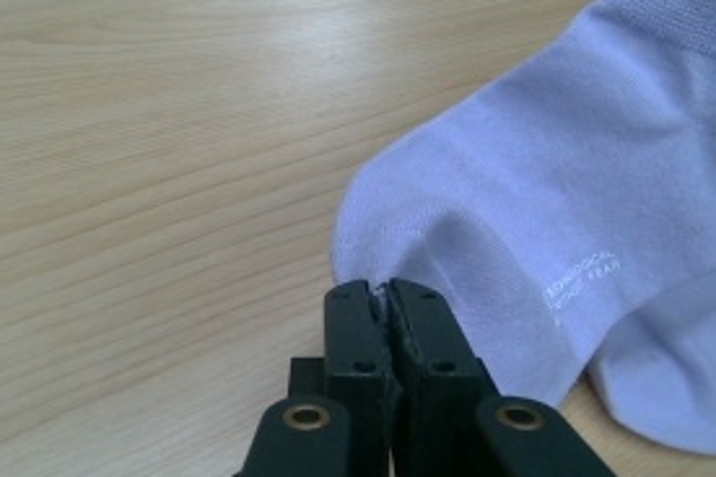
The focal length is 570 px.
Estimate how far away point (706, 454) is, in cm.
19.3
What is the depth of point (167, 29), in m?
0.268
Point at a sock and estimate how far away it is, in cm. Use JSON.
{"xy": [603, 174], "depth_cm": 16.1}
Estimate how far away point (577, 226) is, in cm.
16.0
